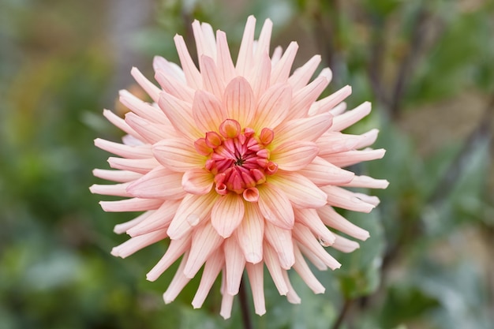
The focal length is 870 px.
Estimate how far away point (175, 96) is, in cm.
31.8
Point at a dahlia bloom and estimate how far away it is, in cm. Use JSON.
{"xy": [237, 168], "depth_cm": 31.8}
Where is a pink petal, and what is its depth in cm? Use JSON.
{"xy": [354, 157], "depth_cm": 32.2}
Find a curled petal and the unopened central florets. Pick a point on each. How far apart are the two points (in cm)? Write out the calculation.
Curled petal: pixel (294, 155), depth ≈ 31.2 cm
Unopened central florets: pixel (237, 158), depth ≈ 32.3 cm
Difference across the image ≈ 2.1 cm
Depth difference = 32.3 − 31.2 = 1.1 cm
Distance = √(difference across the image² + depth difference²) = √(2.1² + 1.1²) = 2.4 cm
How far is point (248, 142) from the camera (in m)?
0.324
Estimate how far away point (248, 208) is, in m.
0.319
